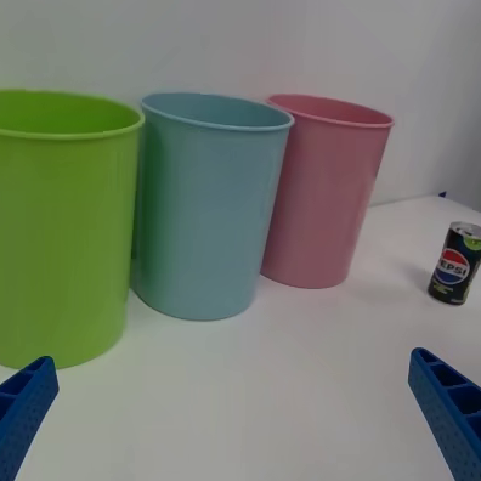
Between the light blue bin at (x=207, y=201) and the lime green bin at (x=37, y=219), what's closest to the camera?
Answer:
Closer: the lime green bin
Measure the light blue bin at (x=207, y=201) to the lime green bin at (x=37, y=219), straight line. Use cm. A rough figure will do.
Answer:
roughly 16 cm
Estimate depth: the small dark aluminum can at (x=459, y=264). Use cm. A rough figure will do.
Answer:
Close to 62 cm.
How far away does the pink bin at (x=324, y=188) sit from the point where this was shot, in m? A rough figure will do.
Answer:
The depth is 0.57 m.
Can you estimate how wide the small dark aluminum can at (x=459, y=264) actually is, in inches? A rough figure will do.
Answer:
It measures about 2 in.
